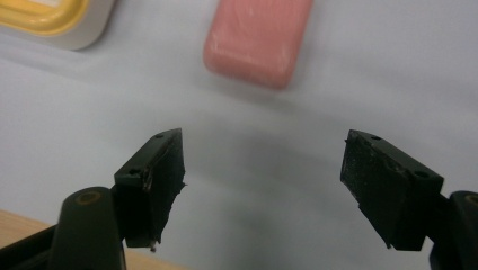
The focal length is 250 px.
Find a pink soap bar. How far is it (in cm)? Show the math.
Pixel: (257, 28)
Edge pixels: (213, 23), (299, 45)
Apparent span = sqrt((299 - 213)^2 + (45 - 23)^2) = 89 px
Actual span: about 4.9 cm
Distance from the camera = focal length * actual span / apparent span = 250 * 4.9 / 89 = 13.8 cm
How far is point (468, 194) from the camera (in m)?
0.064
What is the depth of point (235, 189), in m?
0.152
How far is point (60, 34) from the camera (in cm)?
13.5
